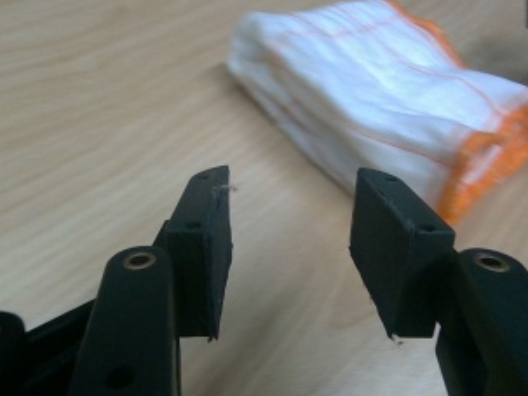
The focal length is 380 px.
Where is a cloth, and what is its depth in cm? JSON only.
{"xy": [349, 68], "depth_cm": 18.6}
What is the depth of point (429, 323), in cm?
7.9
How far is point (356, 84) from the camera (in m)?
0.181
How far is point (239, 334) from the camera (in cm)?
13.4
